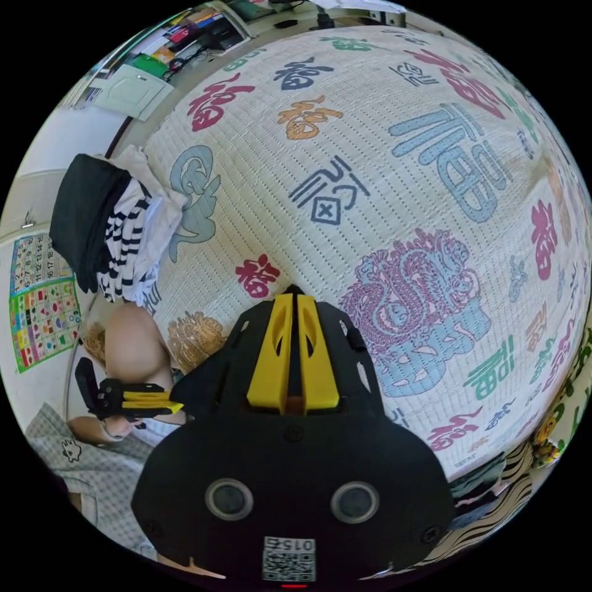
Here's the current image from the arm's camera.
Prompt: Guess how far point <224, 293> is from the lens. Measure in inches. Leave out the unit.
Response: 7.9

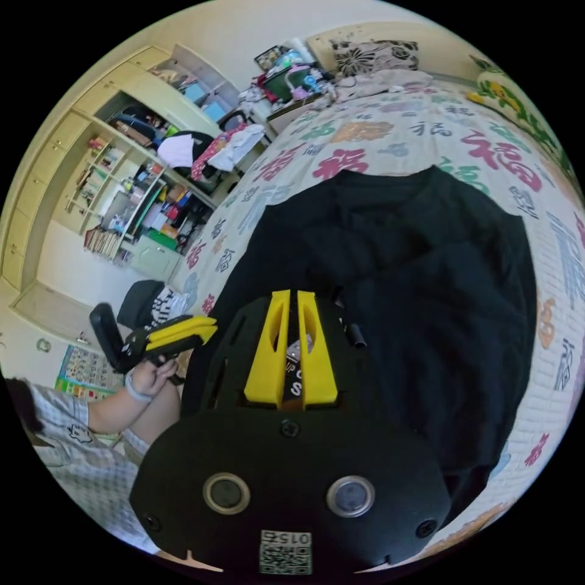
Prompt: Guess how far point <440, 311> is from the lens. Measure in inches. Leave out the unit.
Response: 5.4

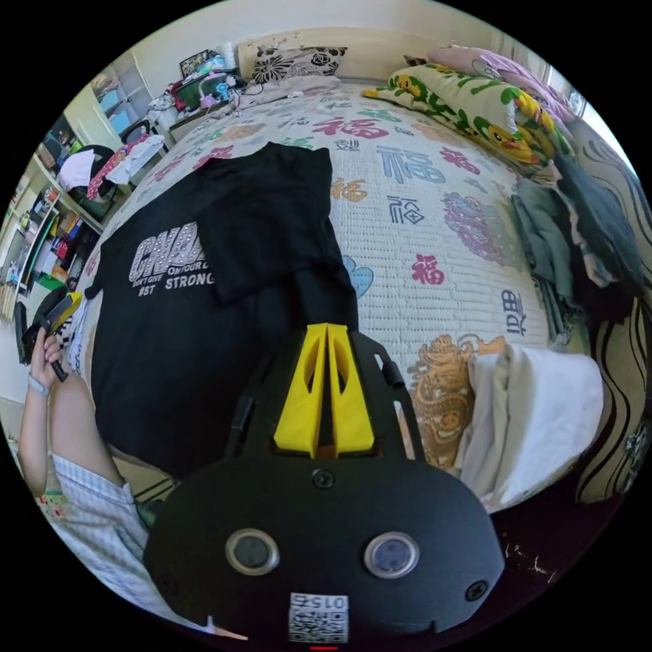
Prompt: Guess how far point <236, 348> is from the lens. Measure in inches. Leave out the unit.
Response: 8.5

